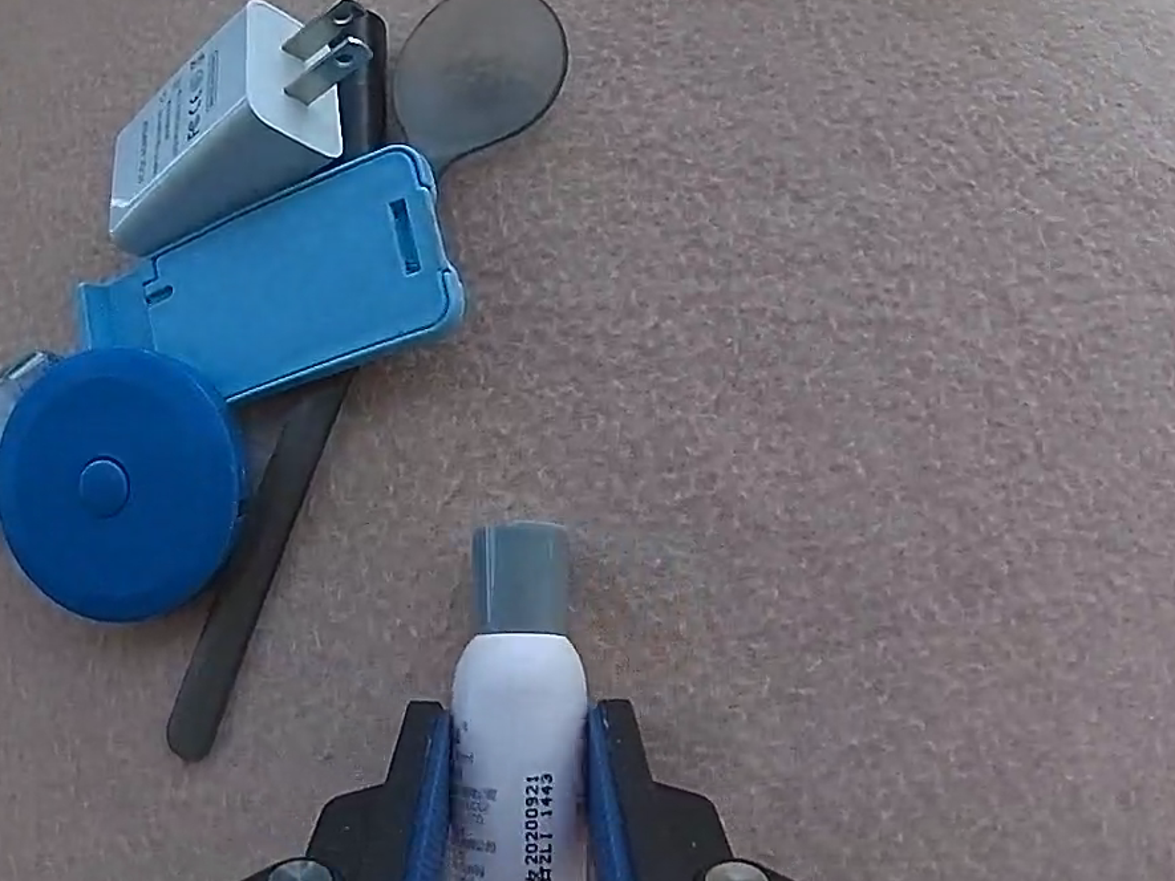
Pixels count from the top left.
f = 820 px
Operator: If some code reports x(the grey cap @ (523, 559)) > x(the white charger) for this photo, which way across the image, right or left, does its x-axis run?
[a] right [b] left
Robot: [a] right
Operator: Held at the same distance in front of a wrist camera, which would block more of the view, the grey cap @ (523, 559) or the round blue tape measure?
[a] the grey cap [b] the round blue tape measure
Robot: [b] the round blue tape measure
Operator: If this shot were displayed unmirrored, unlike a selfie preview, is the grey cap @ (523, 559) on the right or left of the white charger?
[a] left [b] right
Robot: [b] right
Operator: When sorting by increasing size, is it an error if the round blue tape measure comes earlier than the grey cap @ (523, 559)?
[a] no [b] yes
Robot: [b] yes
